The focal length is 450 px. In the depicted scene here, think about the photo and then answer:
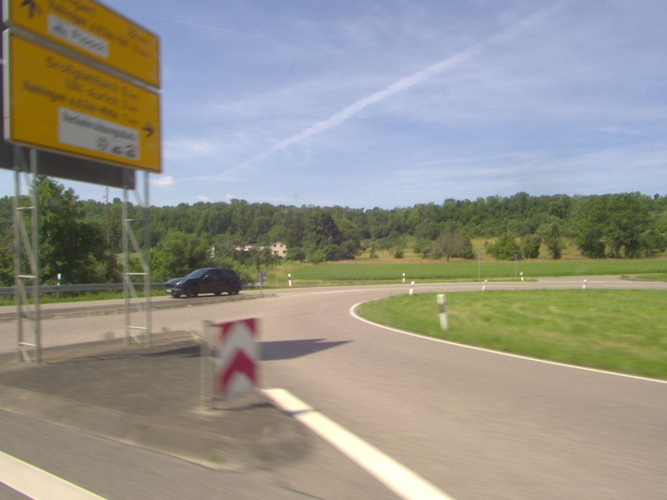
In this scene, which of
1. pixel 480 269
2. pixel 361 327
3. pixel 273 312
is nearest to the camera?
pixel 361 327

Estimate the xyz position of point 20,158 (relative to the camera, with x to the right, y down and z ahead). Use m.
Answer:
(-4.68, -1.32, 6.82)

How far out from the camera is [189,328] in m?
12.3

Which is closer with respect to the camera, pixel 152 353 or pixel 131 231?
pixel 152 353

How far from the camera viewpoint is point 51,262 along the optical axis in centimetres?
2733

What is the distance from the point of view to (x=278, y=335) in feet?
36.8

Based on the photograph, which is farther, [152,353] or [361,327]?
[361,327]

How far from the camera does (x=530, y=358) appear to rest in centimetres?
846

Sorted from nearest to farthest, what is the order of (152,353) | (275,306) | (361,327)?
(152,353)
(361,327)
(275,306)

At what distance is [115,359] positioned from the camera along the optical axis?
7.02 meters

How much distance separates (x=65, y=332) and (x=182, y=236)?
3602 centimetres

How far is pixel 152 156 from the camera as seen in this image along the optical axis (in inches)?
335

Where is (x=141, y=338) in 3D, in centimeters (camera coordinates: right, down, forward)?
(-404, 181, 945)

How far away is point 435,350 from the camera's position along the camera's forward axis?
922 centimetres

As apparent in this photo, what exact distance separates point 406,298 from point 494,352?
60.4 feet

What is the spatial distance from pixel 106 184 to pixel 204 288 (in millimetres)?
17733

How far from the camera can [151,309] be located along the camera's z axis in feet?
58.3

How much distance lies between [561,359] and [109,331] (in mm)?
10598

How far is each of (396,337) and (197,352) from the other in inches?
208

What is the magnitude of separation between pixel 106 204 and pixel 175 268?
11090 mm

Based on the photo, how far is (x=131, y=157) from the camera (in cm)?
813

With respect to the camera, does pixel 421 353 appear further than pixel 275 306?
No

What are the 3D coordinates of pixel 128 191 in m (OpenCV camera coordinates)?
(-3.95, -1.07, 8.72)
